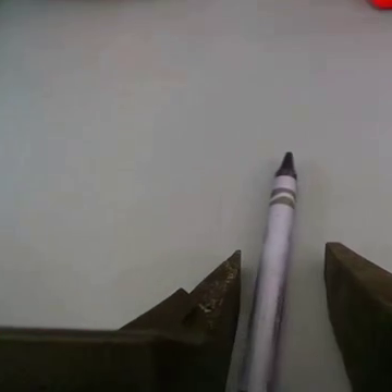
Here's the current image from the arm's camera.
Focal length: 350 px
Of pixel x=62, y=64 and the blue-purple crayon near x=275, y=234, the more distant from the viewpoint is pixel x=62, y=64.
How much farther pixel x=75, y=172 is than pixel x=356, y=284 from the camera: 49 mm.
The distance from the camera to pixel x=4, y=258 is 110 mm.
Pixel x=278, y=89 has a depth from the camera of 135 mm.
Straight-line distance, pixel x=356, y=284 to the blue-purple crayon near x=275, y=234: 27 mm.
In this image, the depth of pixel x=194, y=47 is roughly 154 mm.
